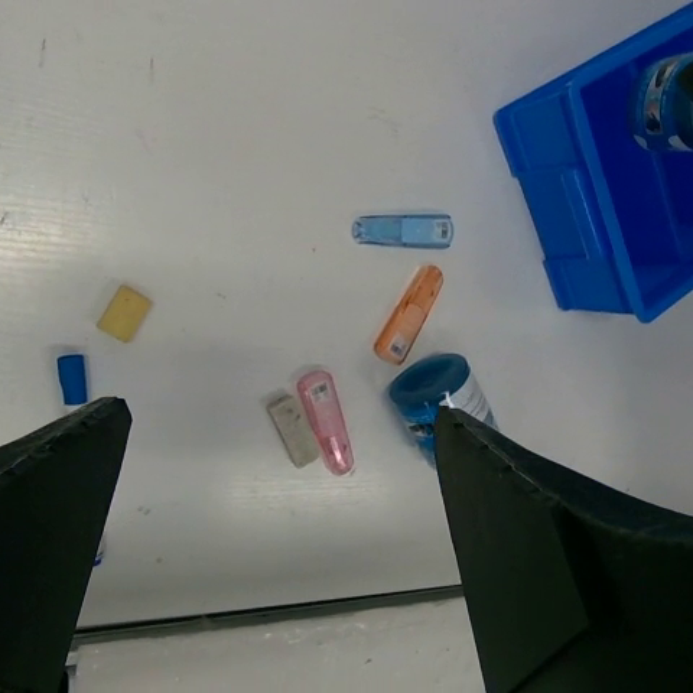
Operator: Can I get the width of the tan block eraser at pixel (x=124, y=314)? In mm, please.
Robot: 23 mm.
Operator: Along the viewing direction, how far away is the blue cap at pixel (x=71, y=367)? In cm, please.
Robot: 35.7 cm.
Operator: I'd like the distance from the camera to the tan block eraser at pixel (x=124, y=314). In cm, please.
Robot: 36.5 cm.
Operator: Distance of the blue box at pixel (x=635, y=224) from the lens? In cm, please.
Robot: 50.4 cm.
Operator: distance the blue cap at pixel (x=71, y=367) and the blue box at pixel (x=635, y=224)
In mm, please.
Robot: 485 mm.
